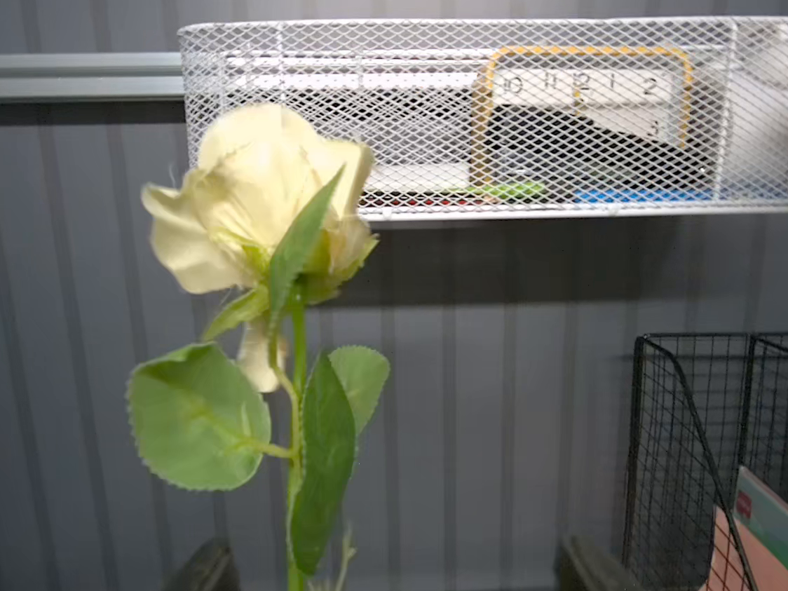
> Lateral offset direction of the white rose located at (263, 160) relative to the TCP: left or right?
left
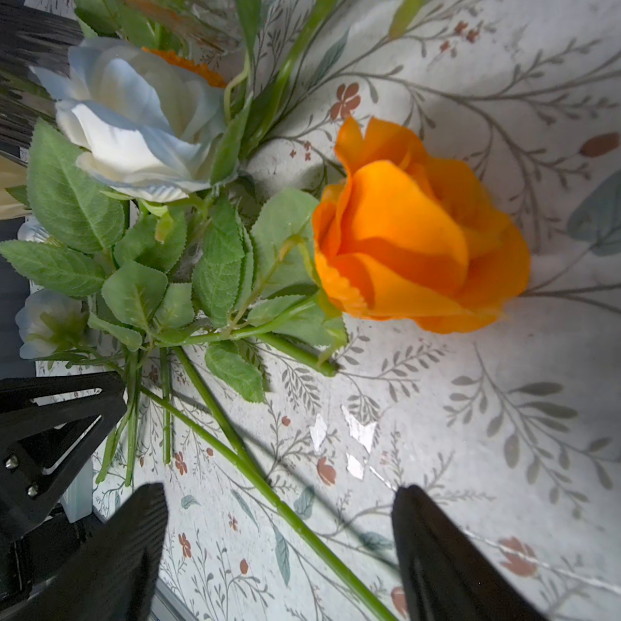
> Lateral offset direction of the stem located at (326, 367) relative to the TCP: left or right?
right
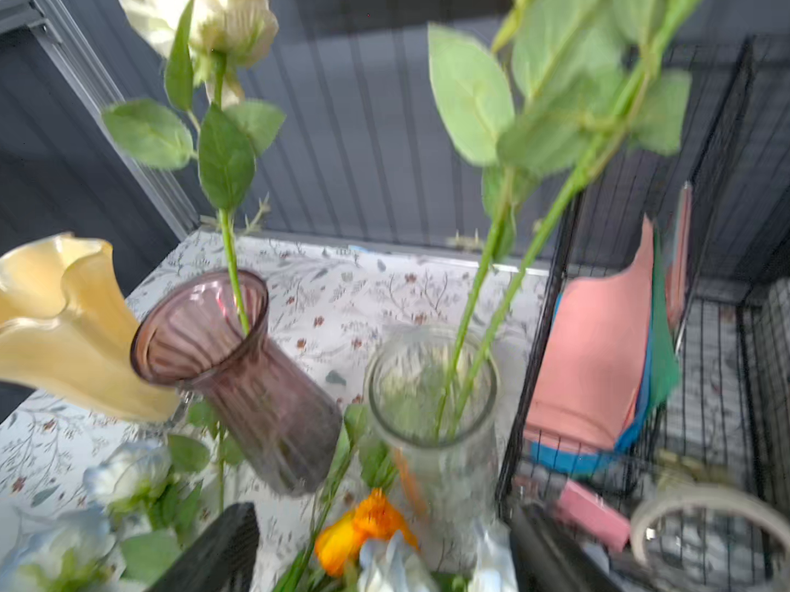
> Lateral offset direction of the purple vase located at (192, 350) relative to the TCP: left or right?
left
